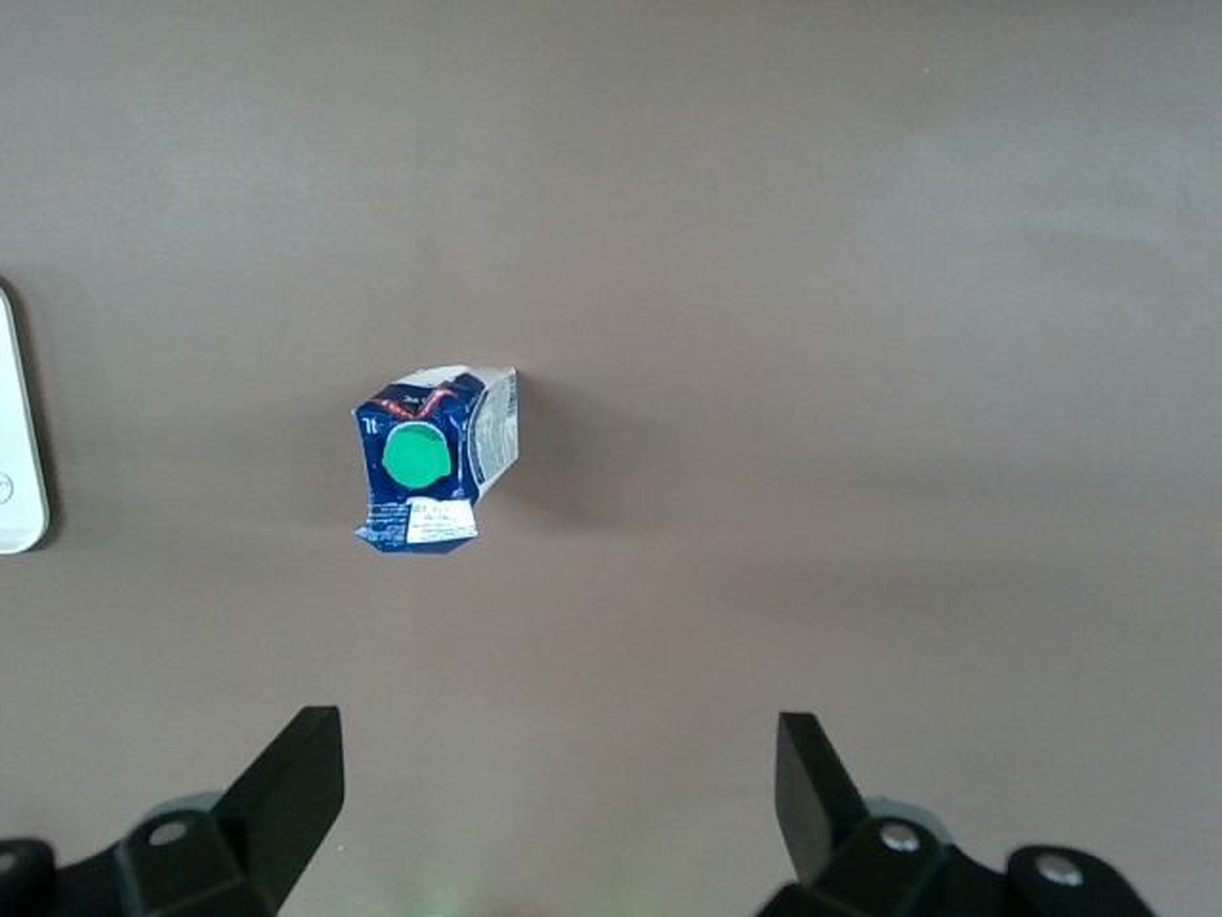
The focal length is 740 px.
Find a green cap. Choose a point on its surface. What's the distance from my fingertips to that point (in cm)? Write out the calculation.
Where the fingertips would meet: at (567, 730), depth ≈ 16.4 cm
Green cap: at (413, 457), depth ≈ 37.4 cm
Ahead = object depth − fingertip depth = 37.4 − 16.4 = 21.0 cm
Right of the fingertips ≈ -9.2 cm
Down from the fingertips ≈ -6.2 cm
Total distance = √(ahead² + right² + down²) = √(21.0² + (-9.2)² + (-6.2)²) = 23.8 cm
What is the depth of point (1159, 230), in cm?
53.8
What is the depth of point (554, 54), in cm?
50.8
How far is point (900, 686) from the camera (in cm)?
61.9
